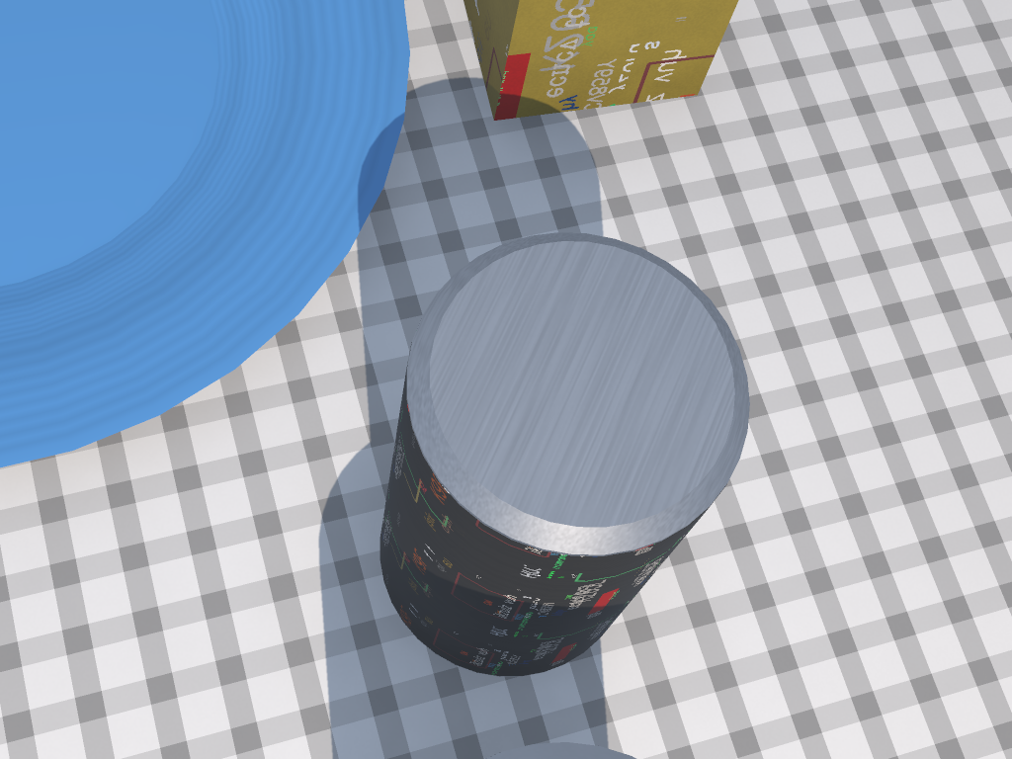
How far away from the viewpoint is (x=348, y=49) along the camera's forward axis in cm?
42.4

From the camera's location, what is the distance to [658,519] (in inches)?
10.45

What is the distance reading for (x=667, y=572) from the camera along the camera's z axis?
1.276 ft

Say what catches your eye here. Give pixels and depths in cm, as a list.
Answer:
- can (553, 447): 26.7 cm

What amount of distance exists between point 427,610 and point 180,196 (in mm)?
144

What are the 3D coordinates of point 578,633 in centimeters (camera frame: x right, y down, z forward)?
(1.7, 5.8, 33.3)

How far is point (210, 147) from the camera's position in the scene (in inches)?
16.33

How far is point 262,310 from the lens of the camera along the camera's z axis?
388 mm

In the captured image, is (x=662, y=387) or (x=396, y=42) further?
(x=396, y=42)

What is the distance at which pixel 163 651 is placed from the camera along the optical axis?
1.197 feet

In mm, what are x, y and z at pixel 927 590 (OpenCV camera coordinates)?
(114, 57, 396)

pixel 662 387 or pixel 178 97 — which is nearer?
pixel 662 387

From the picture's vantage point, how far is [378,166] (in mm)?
408

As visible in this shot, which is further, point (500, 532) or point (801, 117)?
point (801, 117)

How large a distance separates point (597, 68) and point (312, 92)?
8.2 cm

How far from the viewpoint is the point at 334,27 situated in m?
0.427

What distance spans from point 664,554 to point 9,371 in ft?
0.607

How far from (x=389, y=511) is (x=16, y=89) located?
18.0 centimetres
